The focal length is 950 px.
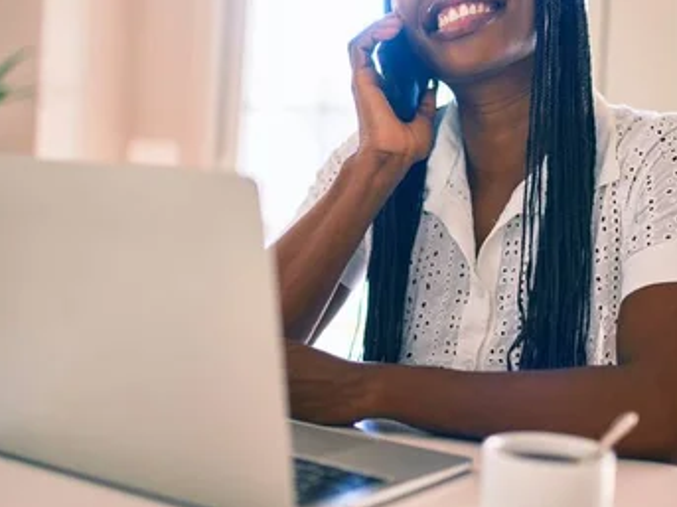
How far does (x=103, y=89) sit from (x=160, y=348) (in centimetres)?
315

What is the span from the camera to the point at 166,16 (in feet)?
11.9

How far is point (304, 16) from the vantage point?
11.0 ft

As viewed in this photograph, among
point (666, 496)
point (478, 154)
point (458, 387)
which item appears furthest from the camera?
point (478, 154)

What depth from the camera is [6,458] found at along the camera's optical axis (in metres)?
0.82

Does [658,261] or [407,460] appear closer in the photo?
[407,460]

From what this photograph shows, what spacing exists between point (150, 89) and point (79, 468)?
309 cm

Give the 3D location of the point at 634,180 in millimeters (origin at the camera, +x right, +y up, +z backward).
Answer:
(377, 93, -1185)

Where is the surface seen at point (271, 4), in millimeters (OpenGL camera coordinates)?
(-242, 900, -3435)

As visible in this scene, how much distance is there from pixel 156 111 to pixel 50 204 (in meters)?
3.08

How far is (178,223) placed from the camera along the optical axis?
61 centimetres

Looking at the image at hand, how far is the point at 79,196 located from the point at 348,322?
243 cm

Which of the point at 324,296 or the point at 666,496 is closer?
the point at 666,496

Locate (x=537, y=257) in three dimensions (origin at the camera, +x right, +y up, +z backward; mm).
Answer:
(256, -5, -1211)

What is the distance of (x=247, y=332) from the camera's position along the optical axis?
0.59 m

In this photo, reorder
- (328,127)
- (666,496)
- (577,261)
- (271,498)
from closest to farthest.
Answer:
(271,498) → (666,496) → (577,261) → (328,127)

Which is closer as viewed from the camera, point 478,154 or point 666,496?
point 666,496

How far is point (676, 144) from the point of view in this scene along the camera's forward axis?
3.79ft

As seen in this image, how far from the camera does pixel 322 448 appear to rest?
82 centimetres

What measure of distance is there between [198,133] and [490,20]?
7.75 ft

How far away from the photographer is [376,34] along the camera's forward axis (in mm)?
1426

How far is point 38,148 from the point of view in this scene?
11.4ft

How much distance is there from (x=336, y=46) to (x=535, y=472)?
2.82m
